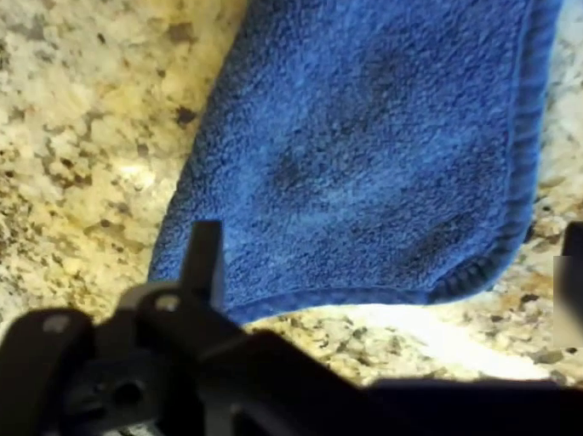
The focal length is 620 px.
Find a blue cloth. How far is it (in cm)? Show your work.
Pixel: (362, 164)
Edge pixels: (219, 73), (539, 125)
Apparent size = sqrt((539 - 219)^2 + (125 - 73)^2) = 324 px
Actual size ≈ 12.3 cm
Distance = focal length * actual size / apparent size = 620 * 12.3 / 324 = 23.5 cm
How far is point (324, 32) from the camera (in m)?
0.225
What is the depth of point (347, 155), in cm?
25.5
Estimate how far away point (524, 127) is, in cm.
23.7
